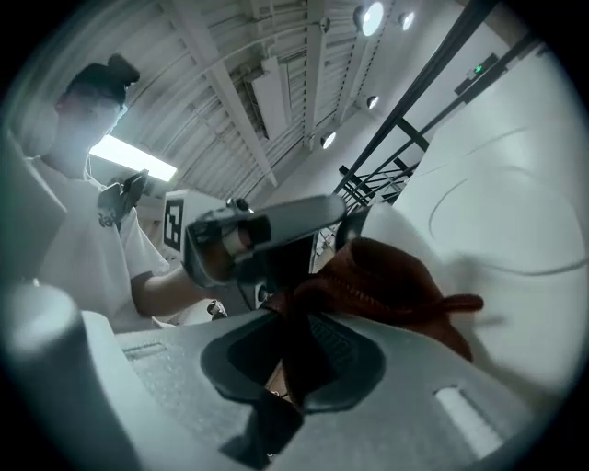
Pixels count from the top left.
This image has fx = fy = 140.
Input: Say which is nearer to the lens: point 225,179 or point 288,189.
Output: I'd say point 225,179.
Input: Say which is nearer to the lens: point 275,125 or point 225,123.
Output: I'd say point 225,123.
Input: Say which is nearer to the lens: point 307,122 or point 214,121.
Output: I'd say point 214,121.
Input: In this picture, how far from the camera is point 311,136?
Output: Roughly 359 centimeters from the viewpoint.
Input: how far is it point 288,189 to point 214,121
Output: Roughly 327 centimeters in a straight line.
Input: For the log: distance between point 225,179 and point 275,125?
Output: Close to 161 centimeters.
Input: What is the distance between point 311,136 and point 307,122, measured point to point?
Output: About 42 centimeters.
